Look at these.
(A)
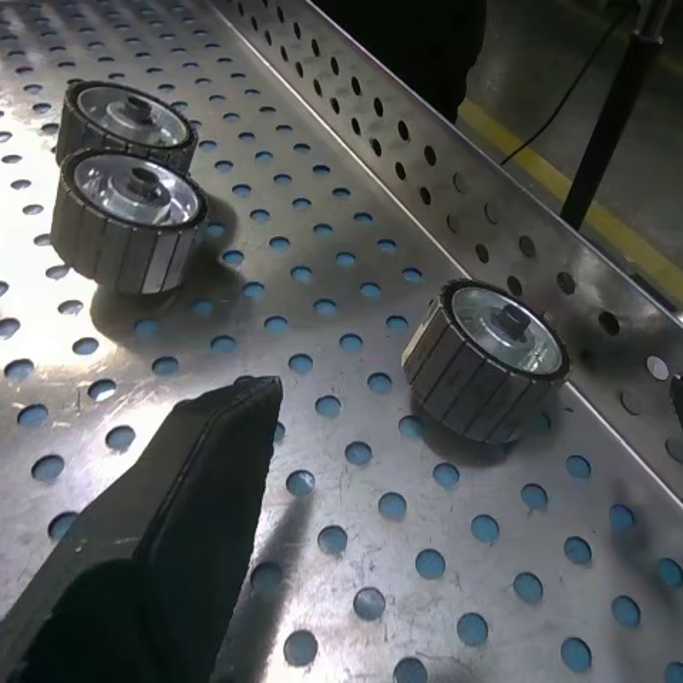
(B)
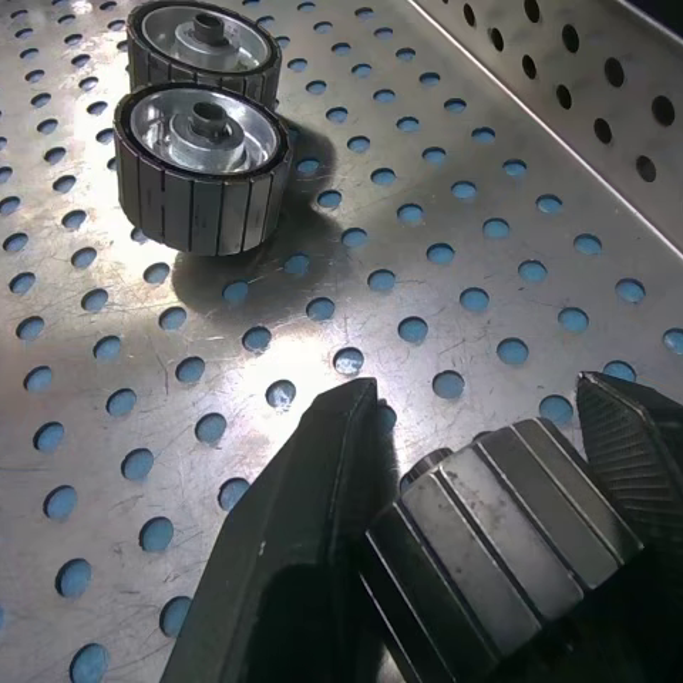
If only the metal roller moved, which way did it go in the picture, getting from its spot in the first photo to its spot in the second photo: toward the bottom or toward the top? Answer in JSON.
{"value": "toward the top"}
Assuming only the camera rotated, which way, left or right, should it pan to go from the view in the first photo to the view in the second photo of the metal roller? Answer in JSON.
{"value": "right"}
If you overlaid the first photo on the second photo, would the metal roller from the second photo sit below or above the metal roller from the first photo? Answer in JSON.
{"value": "above"}
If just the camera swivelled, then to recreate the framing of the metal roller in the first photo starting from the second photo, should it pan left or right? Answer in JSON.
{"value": "left"}
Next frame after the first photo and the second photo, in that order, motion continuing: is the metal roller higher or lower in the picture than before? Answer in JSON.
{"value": "higher"}
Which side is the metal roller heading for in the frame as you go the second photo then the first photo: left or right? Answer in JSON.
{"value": "right"}
